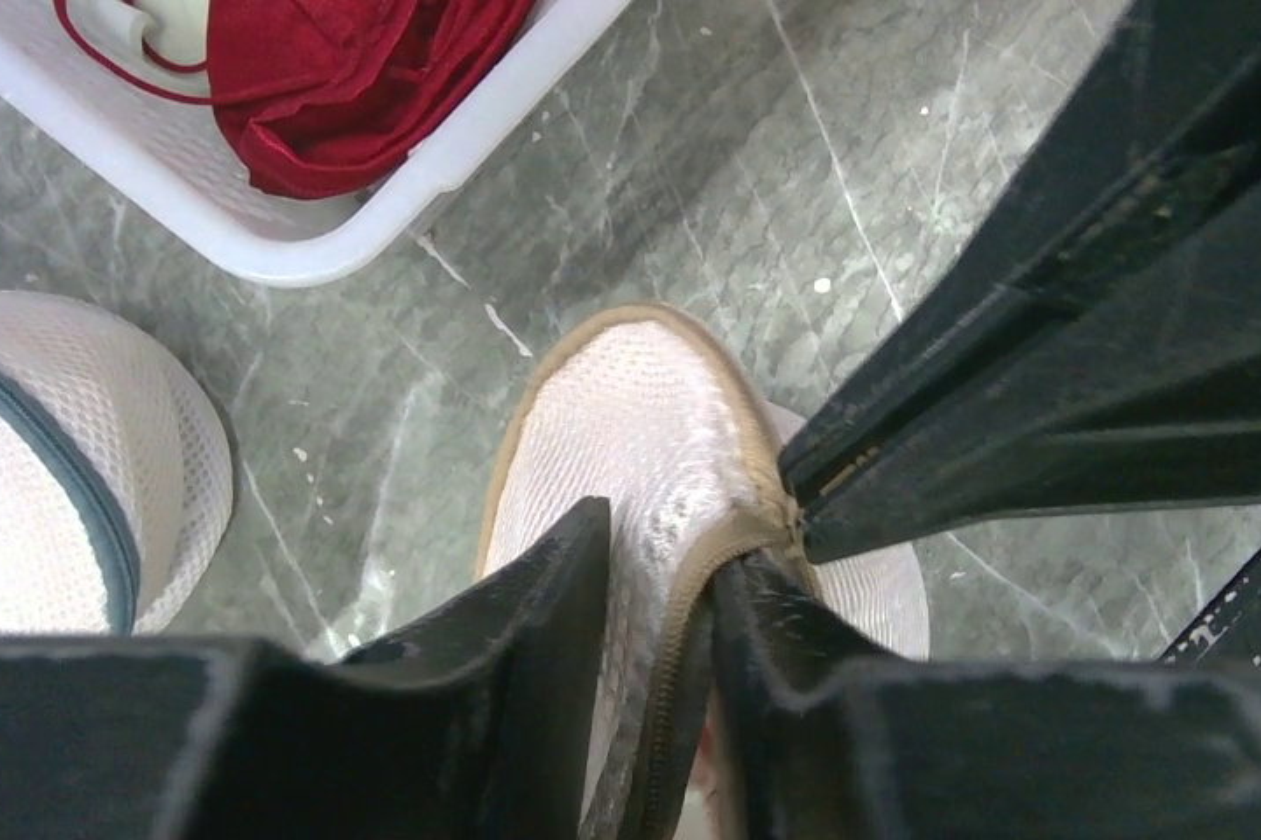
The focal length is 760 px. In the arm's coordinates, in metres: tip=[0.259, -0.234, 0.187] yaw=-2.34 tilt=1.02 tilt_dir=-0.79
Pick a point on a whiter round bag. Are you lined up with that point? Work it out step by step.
Whiter round bag: at (86, 447)
Where the gripper would land if lowered vertically: (655, 513)
Offset right in the image ≈ -0.165 m
Offset up in the image ≈ 0.018 m
Image right, in the arm's axes = (cos(yaw), sin(yaw)) = (cos(-2.34), sin(-2.34)) = (-0.696, -0.718)
Image up, in the arm's axes = (-sin(yaw), cos(yaw)) = (0.718, -0.696)
Move = offset right × image right + offset up × image up = -0.165 × (-0.696, -0.718) + 0.018 × (0.718, -0.696) = (0.128, 0.106) m
Goal = tip + move = (0.259, -0.234) + (0.128, 0.106) = (0.387, -0.128) m
Length of the move = √(0.128² + 0.106²) = 0.166 m
Lined up (within 0.02 m)? 0.166 ≥ 0.02, so no
